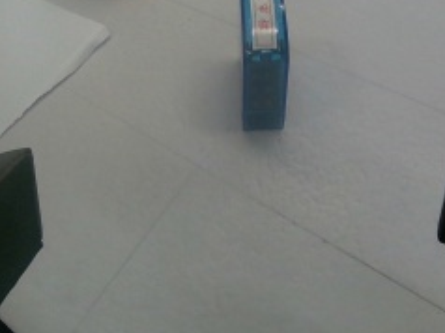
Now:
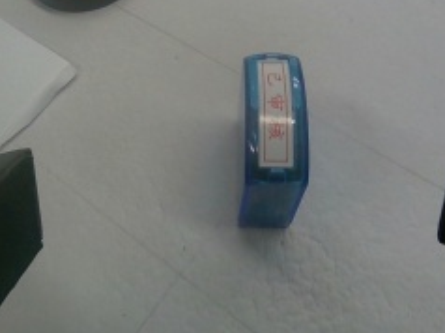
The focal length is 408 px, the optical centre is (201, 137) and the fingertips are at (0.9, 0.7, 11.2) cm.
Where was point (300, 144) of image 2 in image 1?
[281, 39]
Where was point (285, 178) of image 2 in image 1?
[272, 55]
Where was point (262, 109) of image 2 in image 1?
[253, 16]
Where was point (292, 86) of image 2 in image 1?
[275, 4]
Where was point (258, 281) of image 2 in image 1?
[261, 167]
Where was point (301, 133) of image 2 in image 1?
[282, 33]
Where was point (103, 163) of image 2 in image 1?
[134, 94]
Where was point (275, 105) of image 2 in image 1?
[262, 10]
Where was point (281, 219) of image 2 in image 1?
[276, 118]
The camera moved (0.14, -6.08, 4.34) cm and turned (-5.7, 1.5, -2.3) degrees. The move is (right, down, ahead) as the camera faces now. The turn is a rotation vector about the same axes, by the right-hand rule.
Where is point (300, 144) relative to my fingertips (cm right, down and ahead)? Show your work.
Same point in image 1: (281, 39)
Lens distortion: small
Corrected for the turn = (281, 39) rotated by (5.7, -1.5, 2.3) degrees = (277, -1)
Shift in y = -1 - 144 = -145 px
Pixels from centre = -1 - 137 = -138 px
Depth = (focal length * move down - pixels from centre * move ahead) / shift = (408 * (-6.08) - (-138) * 4.34) / (-145) = (-2480.64 - (-598.92)) / (-145) = -1881.72 / (-145) = 13.0 cm
Right of the camera = (x - centre x) * depth / focal length = (300 - 201) * 13.0 / 408 = 3.2 cm
Down from the camera = (y - centre y) * depth / focal length = (144 - 137) * 13.0 / 408 = 0.2 cm
From the fingertips = (right, down, depth) - fingertips = (3.2, 0.2, 13.0) - (0.9, 0.7, 11.2) = (2.3, -0.5, 1.8) cm
Between the fingers? no
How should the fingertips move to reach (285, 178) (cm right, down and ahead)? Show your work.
Same point in image 1: (272, 55)
Lens distortion: small
Corrected for the turn = (272, 55) rotated by (5.7, -1.5, 2.3) degrees = (267, 15)
Shift in y = 15 - 178 = -163 px
Pixels from centre = 15 - 137 = -122 px
Depth = (focal length * move down - pixels from centre * move ahead) / shift = (408 * (-6.08) - (-122) * 4.34) / (-163) = (-2480.64 - (-529.48)) / (-163) = -1951.16 / (-163) = 12.0 cm
Right of the camera = (x - centre x) * depth / focal length = (285 - 201) * 12.0 / 408 = 2.5 cm
Down from the camera = (y - centre y) * depth / focal length = (178 - 137) * 12.0 / 408 = 1.2 cm
From the fingertips = (right, down, depth) - fingertips = (2.5, 1.2, 12.0) - (0.9, 0.7, 11.2) = (1.6, 0.5, 0.8) cm
Between the fingers? maybe
